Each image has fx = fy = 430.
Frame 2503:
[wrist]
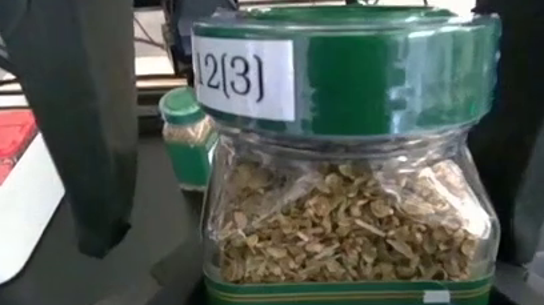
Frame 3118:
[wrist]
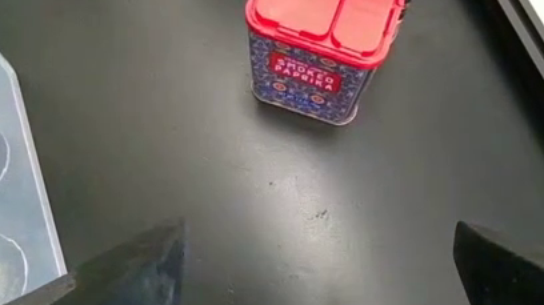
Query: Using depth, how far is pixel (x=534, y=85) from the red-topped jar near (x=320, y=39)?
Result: about 16.7 cm
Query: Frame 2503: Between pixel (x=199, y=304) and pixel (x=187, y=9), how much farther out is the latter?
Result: about 35.9 cm
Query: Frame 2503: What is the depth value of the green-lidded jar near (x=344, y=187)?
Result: about 6.5 cm
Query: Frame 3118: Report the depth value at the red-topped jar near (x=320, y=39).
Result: about 18.9 cm
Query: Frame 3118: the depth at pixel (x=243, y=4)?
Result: about 28.7 cm
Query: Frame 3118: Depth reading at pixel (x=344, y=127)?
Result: about 26.5 cm
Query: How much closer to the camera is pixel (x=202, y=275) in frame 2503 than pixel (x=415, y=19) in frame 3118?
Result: 21.1 cm
